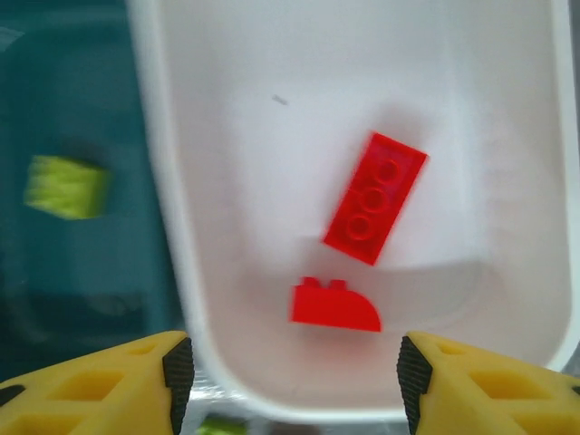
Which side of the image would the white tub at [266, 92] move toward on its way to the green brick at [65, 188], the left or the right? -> Left
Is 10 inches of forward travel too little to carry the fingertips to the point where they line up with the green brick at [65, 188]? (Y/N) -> N
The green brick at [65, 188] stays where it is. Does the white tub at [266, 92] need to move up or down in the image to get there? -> Down
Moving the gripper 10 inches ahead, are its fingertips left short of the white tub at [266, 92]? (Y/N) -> N
